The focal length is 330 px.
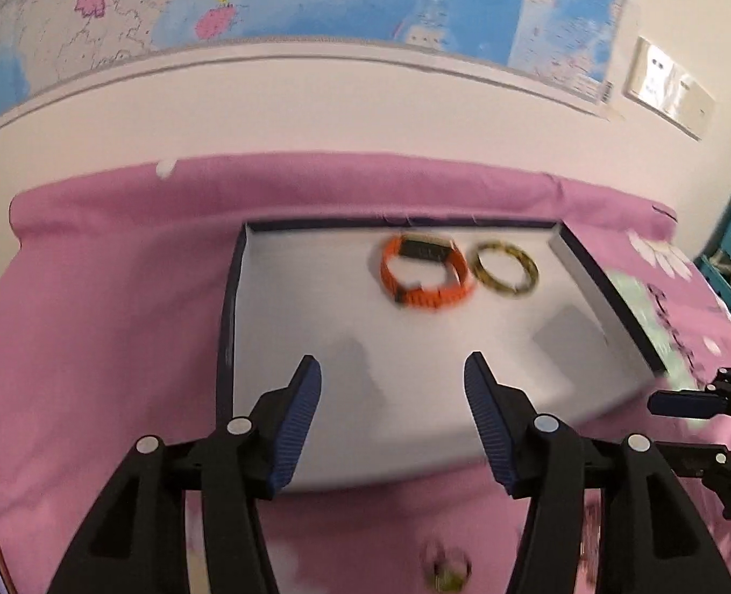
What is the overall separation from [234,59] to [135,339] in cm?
23.8

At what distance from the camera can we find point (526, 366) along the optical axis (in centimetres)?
20.4

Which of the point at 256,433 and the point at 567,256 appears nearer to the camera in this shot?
the point at 256,433

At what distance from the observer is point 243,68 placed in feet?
0.736

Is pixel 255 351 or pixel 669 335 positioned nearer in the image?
pixel 255 351

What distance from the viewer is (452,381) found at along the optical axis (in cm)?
19.3

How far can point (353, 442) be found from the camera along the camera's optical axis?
16.3 cm

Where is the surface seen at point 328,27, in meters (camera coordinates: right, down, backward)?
(-0.037, -0.224, -0.208)

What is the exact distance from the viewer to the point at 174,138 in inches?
10.16

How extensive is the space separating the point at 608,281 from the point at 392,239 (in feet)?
0.634

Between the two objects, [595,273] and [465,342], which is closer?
[465,342]

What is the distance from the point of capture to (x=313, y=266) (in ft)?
0.800

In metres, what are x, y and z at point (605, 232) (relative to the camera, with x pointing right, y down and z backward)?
(0.296, -0.076, -0.325)

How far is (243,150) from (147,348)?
0.667 feet

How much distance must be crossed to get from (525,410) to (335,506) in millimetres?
111

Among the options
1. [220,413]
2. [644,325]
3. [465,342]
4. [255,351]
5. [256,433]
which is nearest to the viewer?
[256,433]

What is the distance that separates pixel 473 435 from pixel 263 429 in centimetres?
13.4

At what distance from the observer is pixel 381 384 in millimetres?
188

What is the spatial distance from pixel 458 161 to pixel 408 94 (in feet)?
0.304

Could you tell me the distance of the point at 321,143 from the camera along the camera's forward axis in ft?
0.956

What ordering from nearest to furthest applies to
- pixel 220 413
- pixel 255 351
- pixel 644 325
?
pixel 220 413
pixel 255 351
pixel 644 325

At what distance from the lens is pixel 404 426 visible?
17.2cm

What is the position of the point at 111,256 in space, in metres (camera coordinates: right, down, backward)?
(-0.226, -0.031, -0.228)
